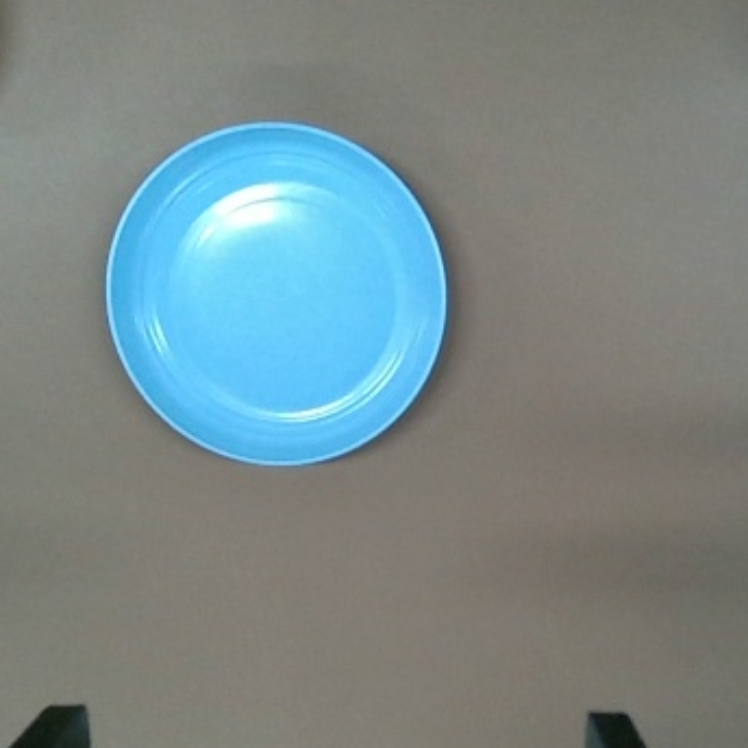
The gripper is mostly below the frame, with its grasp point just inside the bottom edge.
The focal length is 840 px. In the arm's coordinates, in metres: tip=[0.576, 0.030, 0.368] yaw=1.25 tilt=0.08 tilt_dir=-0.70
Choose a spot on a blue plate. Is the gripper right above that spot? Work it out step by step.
Blue plate: at (277, 294)
Where the gripper would land: (393, 416)
Gap right in the picture ≈ -0.070 m
Gap up in the picture ≈ 0.074 m
Picture right, in the arm's axes = (cos(yaw), sin(yaw)) = (cos(1.25), sin(1.25)) = (0.315, 0.949)
Picture up, in the arm's axes = (-sin(yaw), cos(yaw)) = (-0.949, 0.315)
Move = gap right × picture right + gap up × picture up = -0.070 × (0.315, 0.949) + 0.074 × (-0.949, 0.315) = (-0.092, -0.043) m
Target = tip + move = (0.576, 0.030) + (-0.092, -0.043) = (0.484, -0.013) m
Distance to move = √((-0.092)² + (-0.043)²) = 0.102 m
Lined up (within 0.02 m)? 0.102 ≥ 0.02, so no
